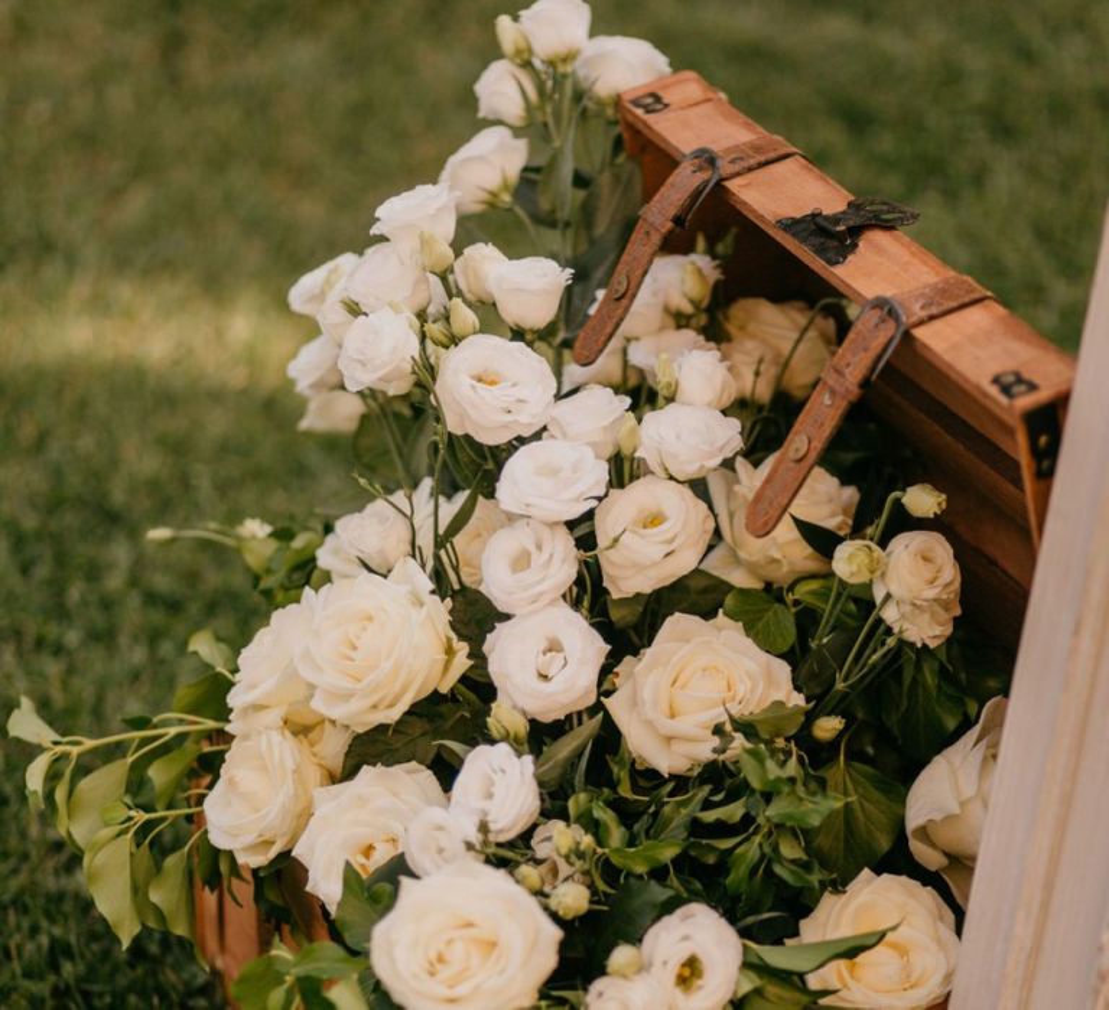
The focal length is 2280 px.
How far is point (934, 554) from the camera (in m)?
1.12
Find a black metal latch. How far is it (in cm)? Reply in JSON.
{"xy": [845, 227], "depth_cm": 111.3}
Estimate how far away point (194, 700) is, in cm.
126.3
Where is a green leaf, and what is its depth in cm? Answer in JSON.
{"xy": [858, 818], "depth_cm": 113.3}
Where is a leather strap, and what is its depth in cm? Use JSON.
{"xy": [851, 387], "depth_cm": 105.8}
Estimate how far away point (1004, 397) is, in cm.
98.3
